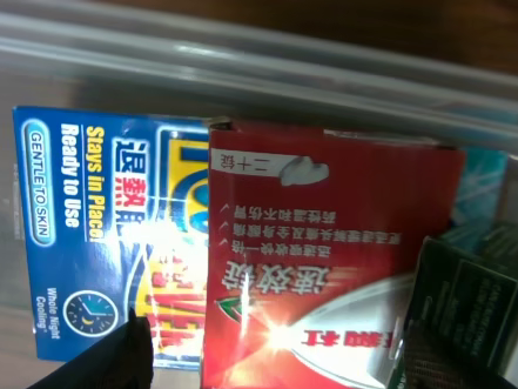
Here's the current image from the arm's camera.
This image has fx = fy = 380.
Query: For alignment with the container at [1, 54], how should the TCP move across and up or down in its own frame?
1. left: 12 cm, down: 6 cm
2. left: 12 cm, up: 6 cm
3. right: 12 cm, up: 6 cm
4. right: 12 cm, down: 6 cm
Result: 2. left: 12 cm, up: 6 cm
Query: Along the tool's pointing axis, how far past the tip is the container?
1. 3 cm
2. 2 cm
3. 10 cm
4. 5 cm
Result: 3. 10 cm
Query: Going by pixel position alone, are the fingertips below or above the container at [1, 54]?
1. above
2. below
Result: 2. below
